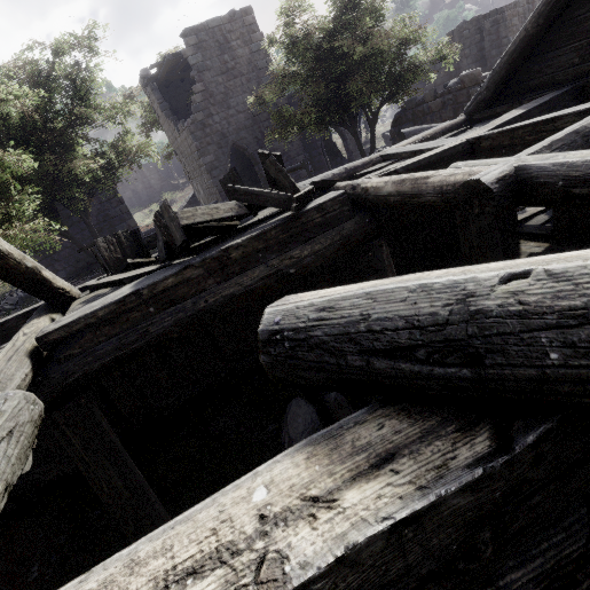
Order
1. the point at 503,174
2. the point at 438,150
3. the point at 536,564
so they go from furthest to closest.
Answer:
the point at 438,150
the point at 503,174
the point at 536,564

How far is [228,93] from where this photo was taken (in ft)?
64.2

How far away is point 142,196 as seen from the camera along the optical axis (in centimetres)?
5020

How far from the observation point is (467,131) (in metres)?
7.56

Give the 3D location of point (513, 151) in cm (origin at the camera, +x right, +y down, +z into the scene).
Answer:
(298, -197, 518)

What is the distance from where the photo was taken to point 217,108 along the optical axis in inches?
766

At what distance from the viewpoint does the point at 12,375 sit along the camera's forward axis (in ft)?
11.4

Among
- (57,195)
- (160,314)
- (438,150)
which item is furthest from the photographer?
(57,195)

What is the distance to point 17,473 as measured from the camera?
2.28 metres

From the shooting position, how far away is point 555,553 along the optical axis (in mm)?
1161

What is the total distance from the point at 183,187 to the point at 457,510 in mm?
56327

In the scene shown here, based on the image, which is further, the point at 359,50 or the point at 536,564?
the point at 359,50

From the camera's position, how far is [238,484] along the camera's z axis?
1.19 metres

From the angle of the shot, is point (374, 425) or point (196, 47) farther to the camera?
point (196, 47)

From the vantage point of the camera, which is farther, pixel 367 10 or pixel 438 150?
pixel 367 10

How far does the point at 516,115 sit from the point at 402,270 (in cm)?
399

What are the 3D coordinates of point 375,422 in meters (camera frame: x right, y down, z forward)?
(0.26, 0.42, 1.24)

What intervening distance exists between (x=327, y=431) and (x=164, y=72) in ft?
77.5

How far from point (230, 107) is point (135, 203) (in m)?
35.3

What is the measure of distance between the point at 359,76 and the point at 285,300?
14559 mm

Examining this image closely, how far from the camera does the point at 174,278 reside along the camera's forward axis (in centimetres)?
448

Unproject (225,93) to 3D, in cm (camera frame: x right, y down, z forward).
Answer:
(-381, -1088, 1948)

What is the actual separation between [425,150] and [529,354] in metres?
6.39
